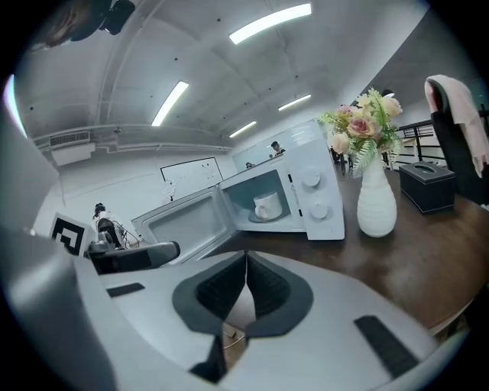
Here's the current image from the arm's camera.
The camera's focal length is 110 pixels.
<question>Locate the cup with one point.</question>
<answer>(266, 204)</answer>
